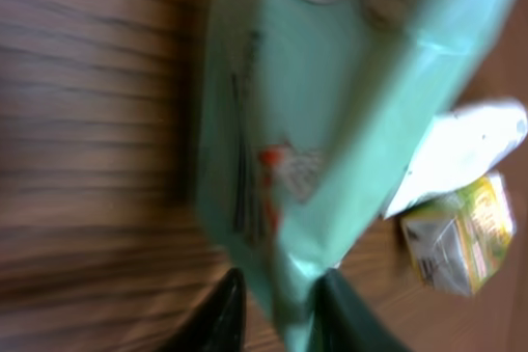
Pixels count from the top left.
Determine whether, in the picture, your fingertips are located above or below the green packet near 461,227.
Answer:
Below
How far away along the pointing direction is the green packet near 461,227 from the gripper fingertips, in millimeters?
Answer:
About 107 millimeters
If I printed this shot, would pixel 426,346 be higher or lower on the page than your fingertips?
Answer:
Lower
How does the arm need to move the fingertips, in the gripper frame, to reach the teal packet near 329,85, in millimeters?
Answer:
14 millimeters right / 52 millimeters up / 24 millimeters forward
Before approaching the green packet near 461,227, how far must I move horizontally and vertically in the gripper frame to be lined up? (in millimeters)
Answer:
115 millimeters right / 55 millimeters down
